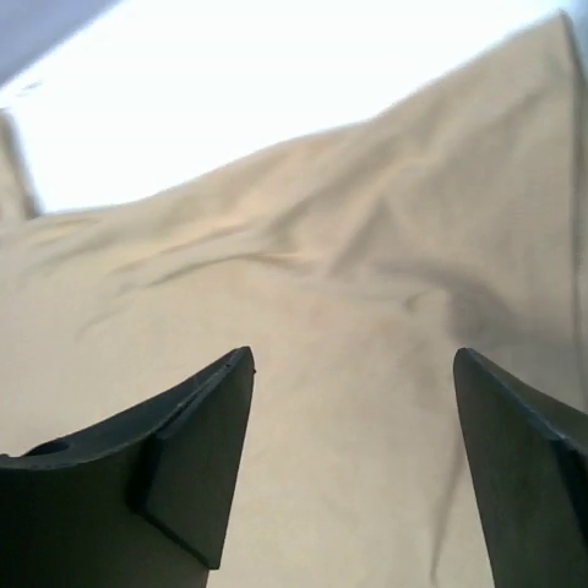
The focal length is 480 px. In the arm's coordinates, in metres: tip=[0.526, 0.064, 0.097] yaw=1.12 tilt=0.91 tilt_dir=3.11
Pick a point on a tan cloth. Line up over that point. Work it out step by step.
Tan cloth: at (403, 238)
Spot straight below the gripper: (443, 327)
Gap right in the picture ≈ -0.019 m
Gap up in the picture ≈ 0.042 m
Picture right, in the arm's axes = (cos(yaw), sin(yaw)) = (cos(1.12), sin(1.12)) = (0.436, 0.900)
Picture up, in the arm's axes = (-sin(yaw), cos(yaw)) = (-0.900, 0.436)
Move = gap right × picture right + gap up × picture up = -0.019 × (0.436, 0.900) + 0.042 × (-0.900, 0.436) = (-0.046, 0.001) m
Target = tip + move = (0.526, 0.064) + (-0.046, 0.001) = (0.480, 0.065) m
Distance to move = √((-0.046)² + 0.001²) = 0.046 m
Lined up before moving (within 0.02 m)? 0.046 ≥ 0.02, so no
